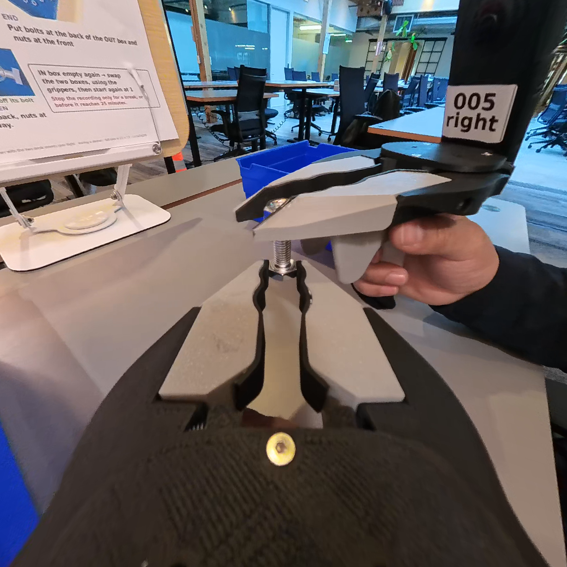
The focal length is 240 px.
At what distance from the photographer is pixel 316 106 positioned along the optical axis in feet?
15.152

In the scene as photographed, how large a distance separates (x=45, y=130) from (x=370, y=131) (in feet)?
5.612

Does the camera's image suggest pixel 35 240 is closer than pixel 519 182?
Yes

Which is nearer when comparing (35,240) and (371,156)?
(371,156)

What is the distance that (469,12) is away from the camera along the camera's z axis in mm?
121

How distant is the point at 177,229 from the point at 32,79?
21.4cm

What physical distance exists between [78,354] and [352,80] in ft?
8.819

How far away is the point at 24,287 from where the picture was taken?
289mm

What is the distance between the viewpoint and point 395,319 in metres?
0.273

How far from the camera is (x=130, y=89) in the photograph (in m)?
0.305

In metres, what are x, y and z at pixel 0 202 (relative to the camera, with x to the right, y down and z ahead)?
(-1.471, -0.420, 1.238)

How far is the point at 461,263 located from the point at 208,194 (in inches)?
19.74

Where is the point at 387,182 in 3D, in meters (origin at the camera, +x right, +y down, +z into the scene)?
(0.052, -0.051, 0.119)

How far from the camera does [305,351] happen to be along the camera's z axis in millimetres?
76

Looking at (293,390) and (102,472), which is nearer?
(102,472)

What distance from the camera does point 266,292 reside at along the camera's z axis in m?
0.297

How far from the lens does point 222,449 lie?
0.163 ft

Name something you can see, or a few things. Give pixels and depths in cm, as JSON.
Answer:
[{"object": "grey table", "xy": [107, 306], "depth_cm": 27.0}, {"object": "silver bolt", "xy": [282, 250], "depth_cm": 13.0}, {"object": "white stand", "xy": [76, 227], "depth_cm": 37.6}, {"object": "nut", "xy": [277, 204], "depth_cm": 11.5}]
